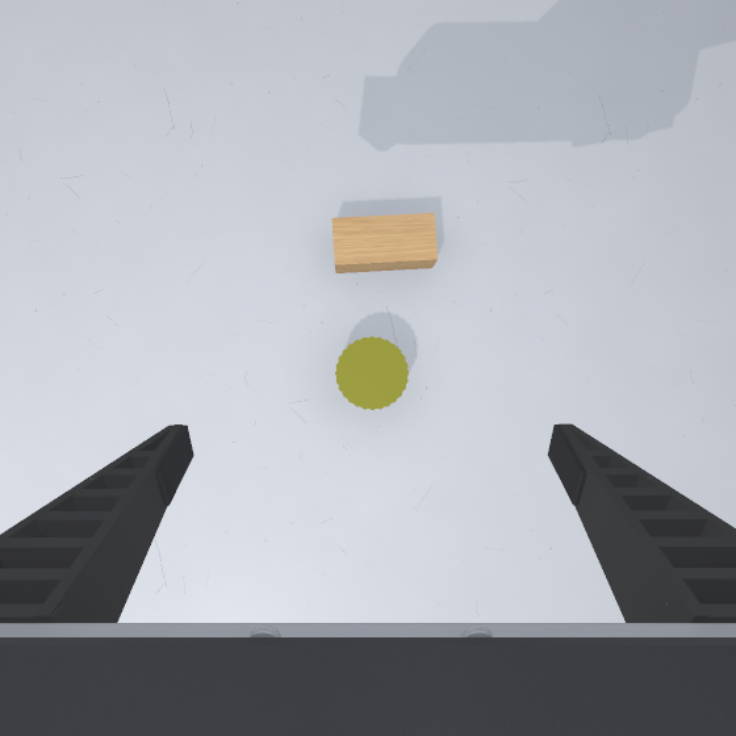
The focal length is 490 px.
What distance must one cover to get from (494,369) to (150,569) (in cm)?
29.1

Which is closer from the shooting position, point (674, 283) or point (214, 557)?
point (214, 557)

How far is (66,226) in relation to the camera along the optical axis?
367mm

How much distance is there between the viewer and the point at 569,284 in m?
0.38

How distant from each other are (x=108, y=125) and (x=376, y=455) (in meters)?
0.32

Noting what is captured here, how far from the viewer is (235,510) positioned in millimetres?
358

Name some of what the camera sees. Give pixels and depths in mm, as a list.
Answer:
- cap (372, 373): 341 mm
- block (384, 242): 350 mm

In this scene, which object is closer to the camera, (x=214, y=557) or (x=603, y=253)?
(x=214, y=557)

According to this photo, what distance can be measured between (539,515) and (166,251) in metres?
0.34

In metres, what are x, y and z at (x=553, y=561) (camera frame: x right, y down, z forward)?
(0.138, 0.144, 0.364)

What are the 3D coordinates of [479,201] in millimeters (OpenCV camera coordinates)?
(86, -128, 379)

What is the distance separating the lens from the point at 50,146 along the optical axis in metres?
0.37

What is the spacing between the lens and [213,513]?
1.173ft

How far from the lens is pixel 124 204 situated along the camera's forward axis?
369 millimetres

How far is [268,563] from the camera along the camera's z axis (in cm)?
35.7

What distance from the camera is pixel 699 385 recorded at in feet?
1.24

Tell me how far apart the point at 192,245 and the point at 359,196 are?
132 millimetres
